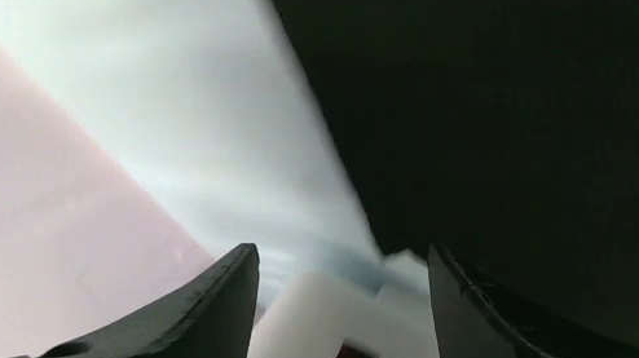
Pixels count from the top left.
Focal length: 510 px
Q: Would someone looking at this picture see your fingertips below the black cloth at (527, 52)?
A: Yes.
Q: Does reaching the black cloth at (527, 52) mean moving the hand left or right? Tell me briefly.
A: Right for the black cloth.
